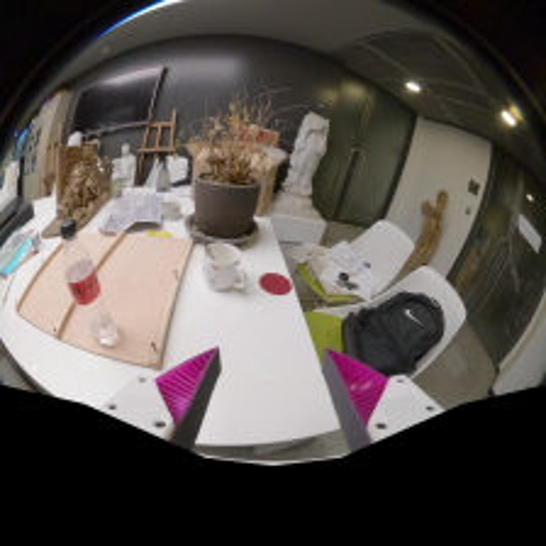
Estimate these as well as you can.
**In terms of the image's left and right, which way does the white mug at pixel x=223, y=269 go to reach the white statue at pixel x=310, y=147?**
right

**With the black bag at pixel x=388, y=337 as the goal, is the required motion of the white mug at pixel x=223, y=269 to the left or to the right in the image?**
right

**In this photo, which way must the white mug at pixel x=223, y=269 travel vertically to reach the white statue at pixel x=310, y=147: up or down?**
up

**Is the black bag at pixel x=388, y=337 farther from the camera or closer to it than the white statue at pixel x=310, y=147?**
closer

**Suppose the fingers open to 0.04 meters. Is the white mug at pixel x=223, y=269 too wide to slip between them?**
yep

